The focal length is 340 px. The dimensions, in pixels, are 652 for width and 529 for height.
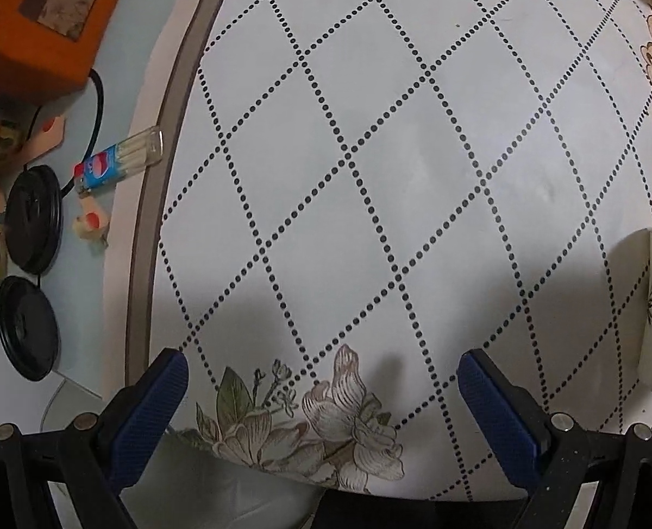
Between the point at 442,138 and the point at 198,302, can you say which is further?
the point at 198,302

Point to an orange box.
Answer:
(30, 16)

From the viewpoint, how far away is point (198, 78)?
0.549ft

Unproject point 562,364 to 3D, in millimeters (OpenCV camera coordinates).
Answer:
(130, 56, 144)

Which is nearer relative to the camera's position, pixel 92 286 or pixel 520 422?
pixel 520 422

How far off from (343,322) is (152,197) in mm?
131

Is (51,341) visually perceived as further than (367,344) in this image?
Yes

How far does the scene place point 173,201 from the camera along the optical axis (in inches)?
6.83

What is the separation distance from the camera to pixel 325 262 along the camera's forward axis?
162 millimetres

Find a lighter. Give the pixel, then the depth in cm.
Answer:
[118,160], 17.1 cm

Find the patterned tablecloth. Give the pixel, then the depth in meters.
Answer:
[400,130], 0.152 meters

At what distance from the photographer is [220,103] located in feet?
0.544

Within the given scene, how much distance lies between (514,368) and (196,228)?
0.186 metres

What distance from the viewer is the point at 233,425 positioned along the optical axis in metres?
0.175

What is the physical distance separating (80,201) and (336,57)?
196mm

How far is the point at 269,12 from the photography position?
15.8 cm

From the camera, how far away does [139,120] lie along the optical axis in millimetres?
176

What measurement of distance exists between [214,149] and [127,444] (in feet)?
0.493

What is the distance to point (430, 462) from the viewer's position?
158mm

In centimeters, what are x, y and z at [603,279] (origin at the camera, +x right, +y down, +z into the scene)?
(15.4, 1.0, 13.8)
